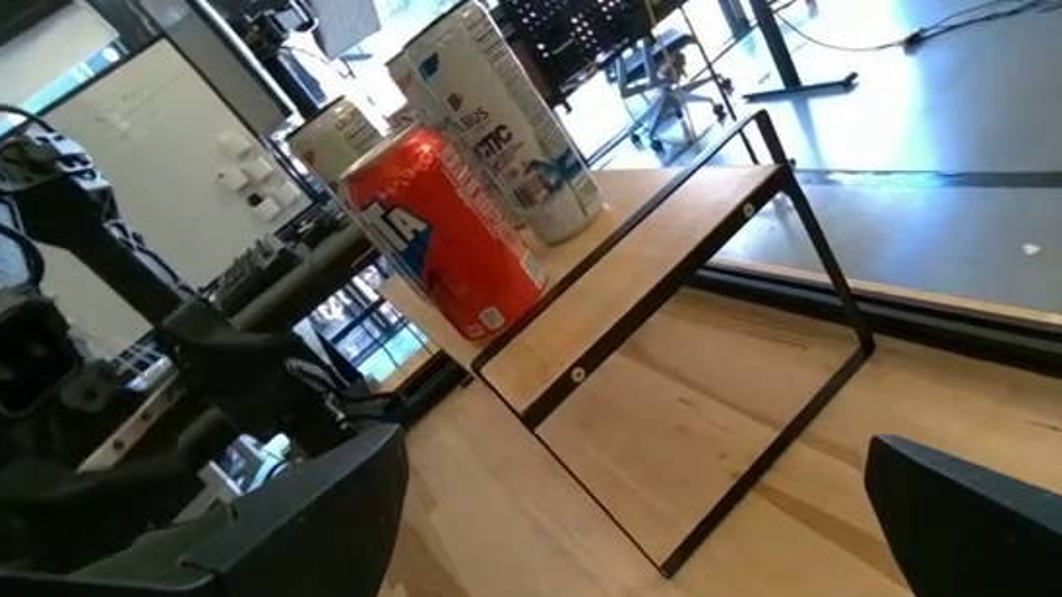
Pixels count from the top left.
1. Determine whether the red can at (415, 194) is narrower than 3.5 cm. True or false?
False.
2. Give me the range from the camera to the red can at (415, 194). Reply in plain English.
In camera coordinates, the red can at (415, 194) has a depth of 32.7 cm.
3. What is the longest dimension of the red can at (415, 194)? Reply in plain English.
Physically, the red can at (415, 194) is about 11.9 cm in length.
